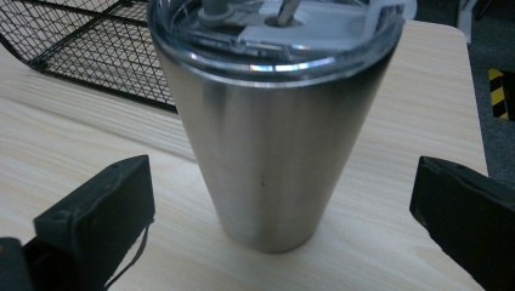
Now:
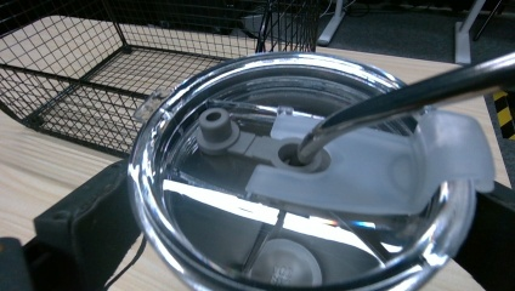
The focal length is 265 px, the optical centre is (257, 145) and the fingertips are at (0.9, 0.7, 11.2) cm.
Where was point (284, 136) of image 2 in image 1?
[269, 12]
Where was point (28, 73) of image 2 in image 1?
[47, 6]
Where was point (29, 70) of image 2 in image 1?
[49, 4]
